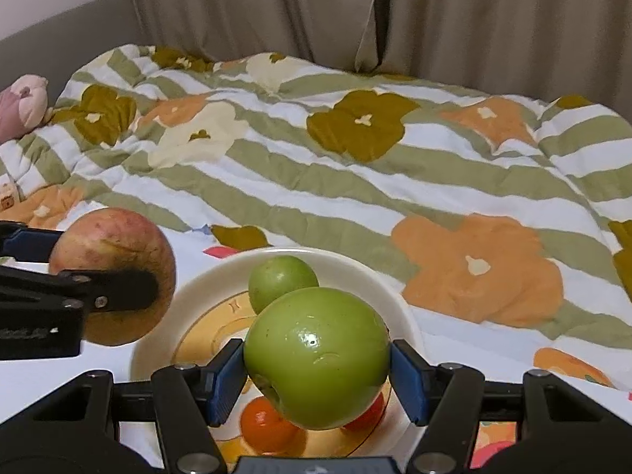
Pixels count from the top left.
**Question:** Moving the red apple at pixel [117, 241] which way, right or left, would make it more off-centre in the picture?
**Answer:** left

**Question:** Sorting the red apple at pixel [117, 241] and the small green fruit at pixel [283, 279] by pixel x in descending order, which comes first, the red apple at pixel [117, 241] or the small green fruit at pixel [283, 279]?
**Answer:** the small green fruit

**Question:** If y increases upward from the bottom of the image, is the y of the green apple at pixel [317, 357] minus the y of the small green fruit at pixel [283, 279] positive or negative?
**Answer:** negative

**Question:** If a banner gradually covered the image from the bottom up, which of the green apple at pixel [317, 357] or the small green fruit at pixel [283, 279] would be hidden first?
**Answer:** the green apple

